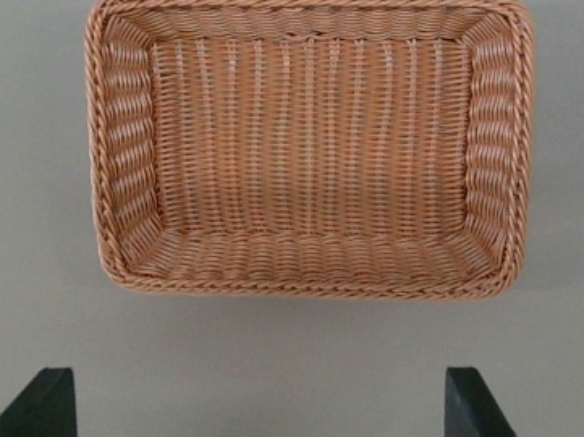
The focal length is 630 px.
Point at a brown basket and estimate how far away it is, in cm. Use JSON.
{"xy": [313, 141], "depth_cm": 55.0}
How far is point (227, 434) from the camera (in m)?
0.600
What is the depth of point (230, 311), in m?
0.581
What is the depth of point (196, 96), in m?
0.547
